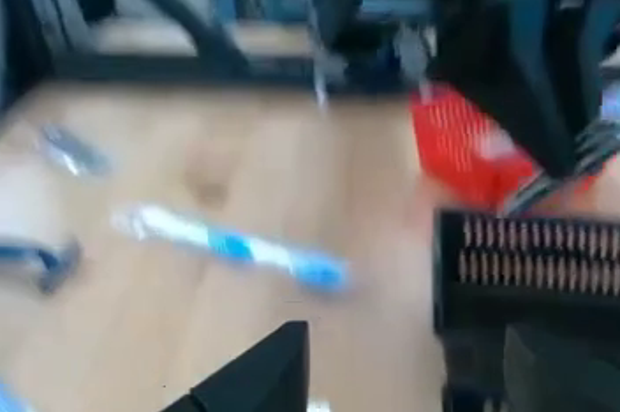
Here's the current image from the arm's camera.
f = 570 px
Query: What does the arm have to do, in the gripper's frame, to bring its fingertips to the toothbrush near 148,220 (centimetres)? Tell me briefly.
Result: It's 16.5 centimetres left, 6.9 centimetres down and 29.9 centimetres forward.
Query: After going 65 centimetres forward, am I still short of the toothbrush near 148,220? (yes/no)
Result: no
